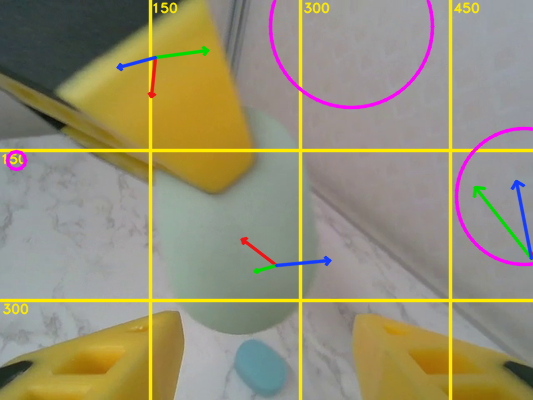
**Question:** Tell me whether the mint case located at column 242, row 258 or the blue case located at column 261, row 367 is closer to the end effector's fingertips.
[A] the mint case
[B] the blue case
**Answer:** A

